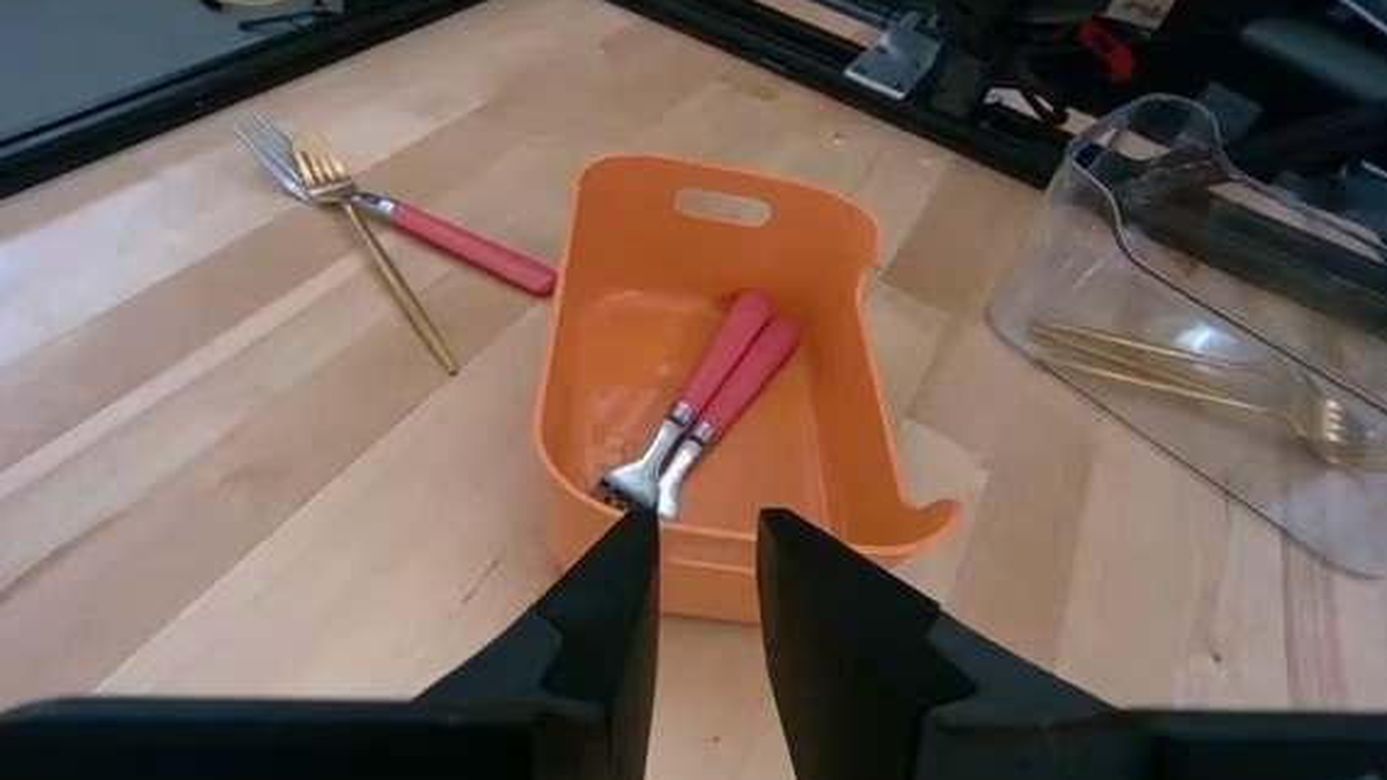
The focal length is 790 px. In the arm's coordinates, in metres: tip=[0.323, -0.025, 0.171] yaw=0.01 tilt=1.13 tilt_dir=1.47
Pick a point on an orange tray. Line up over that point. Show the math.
Orange tray: pixel (791, 464)
Going straight down, the gripper lands: below the picture
Offset right in the picture ≈ 0.101 m
Offset up in the picture ≈ 0.168 m
Picture right, in the arm's axes = (cos(yaw), sin(yaw)) = (cos(0.01), sin(0.01)) = (1.000, 0.010)
Picture up, in the arm's axes = (-sin(yaw), cos(yaw)) = (-0.010, 1.000)
Move = offset right * picture right + offset up * picture up = 0.101 * (1.000, 0.010) + 0.168 * (-0.010, 1.000) = (0.099, 0.169) m
Goal = tip + move = (0.323, -0.025) + (0.099, 0.169) = (0.422, 0.144) m
Distance to move = sqrt(0.099^2 + 0.169^2) = 0.196 m
Lined up before moving (within 0.02 m)? 0.196 >= 0.02, so no
